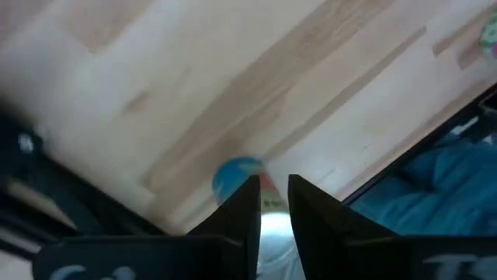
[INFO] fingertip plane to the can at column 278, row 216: 6.8 cm
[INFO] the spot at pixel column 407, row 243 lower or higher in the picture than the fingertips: lower
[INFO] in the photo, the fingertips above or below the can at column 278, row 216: above
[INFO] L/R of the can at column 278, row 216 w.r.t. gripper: right
